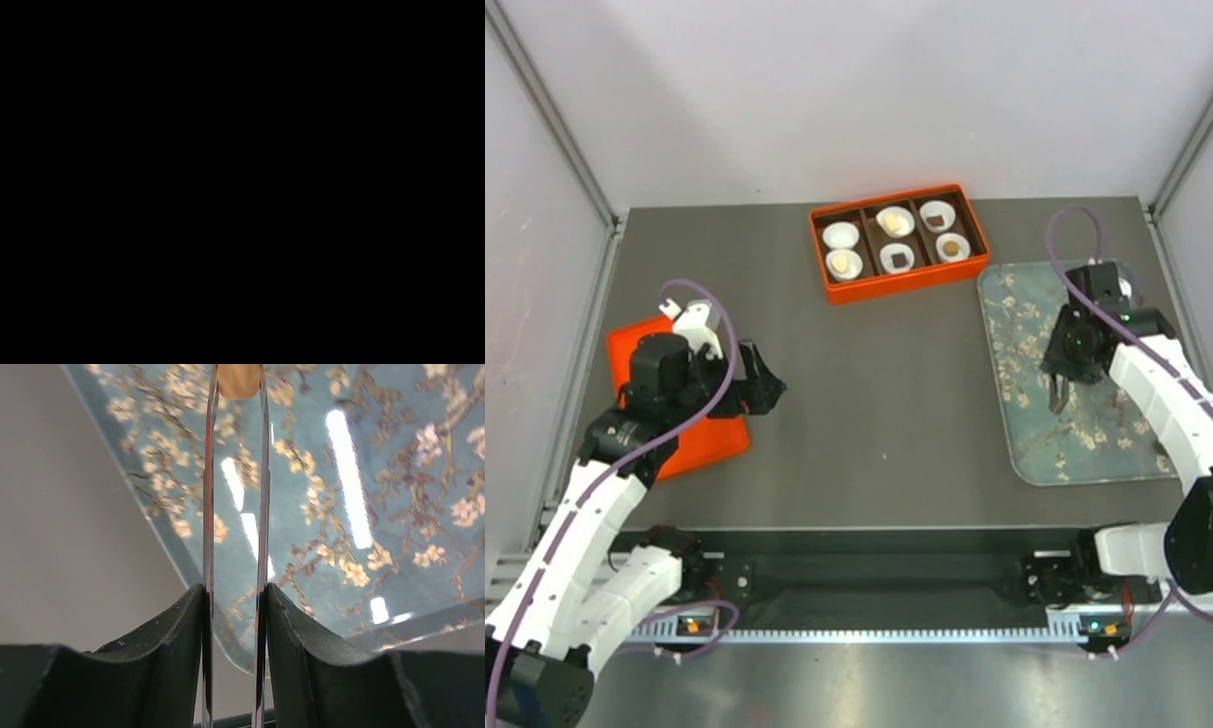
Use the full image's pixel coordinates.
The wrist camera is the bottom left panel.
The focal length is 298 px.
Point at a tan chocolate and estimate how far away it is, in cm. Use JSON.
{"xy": [238, 379], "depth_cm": 14.7}
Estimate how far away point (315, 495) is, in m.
0.233
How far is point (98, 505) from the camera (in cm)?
25.8
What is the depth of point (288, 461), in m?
0.226
